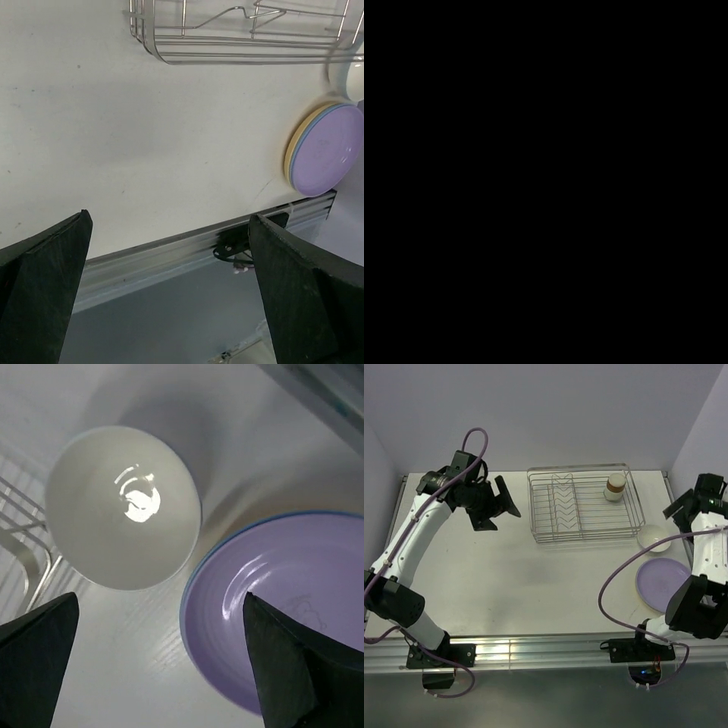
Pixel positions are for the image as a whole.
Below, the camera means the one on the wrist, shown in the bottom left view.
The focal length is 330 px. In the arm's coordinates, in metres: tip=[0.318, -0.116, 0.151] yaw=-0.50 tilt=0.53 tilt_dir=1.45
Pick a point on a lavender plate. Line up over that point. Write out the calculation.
Lavender plate: at (313, 588)
Spot straight below the gripper: (190, 542)
Error right in the image ~ 0.094 m
Error up in the image ~ -0.047 m
Image right, in the arm's axes = (cos(yaw), sin(yaw)) = (cos(-0.50), sin(-0.50)) = (0.878, -0.479)
Image up, in the arm's axes = (-sin(yaw), cos(yaw)) = (0.479, 0.878)
Move = error right * image right + error up * image up = 0.094 * (0.878, -0.479) + (-0.047) * (0.479, 0.878) = (0.060, -0.086) m
Target = tip + move = (0.318, -0.116) + (0.060, -0.086) = (0.378, -0.202) m
Length of the move = sqrt(0.060**2 + (-0.086)**2) = 0.105 m
Lined up already (within 0.02 m)? 0.105 >= 0.02, so no
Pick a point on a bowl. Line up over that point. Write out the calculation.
Bowl: at (122, 505)
Spot straight below the gripper: (190, 542)
Error right in the image ~ -0.072 m
Error up in the image ~ 0.010 m
Image right, in the arm's axes = (cos(yaw), sin(yaw)) = (cos(-0.50), sin(-0.50)) = (0.878, -0.479)
Image up, in the arm's axes = (-sin(yaw), cos(yaw)) = (0.479, 0.878)
Move = error right * image right + error up * image up = -0.072 * (0.878, -0.479) + 0.010 * (0.479, 0.878) = (-0.058, 0.043) m
Target = tip + move = (0.318, -0.116) + (-0.058, 0.043) = (0.260, -0.073) m
Length of the move = sqrt((-0.058)**2 + 0.043**2) = 0.072 m
Lined up already (within 0.02 m)? 0.072 >= 0.02, so no
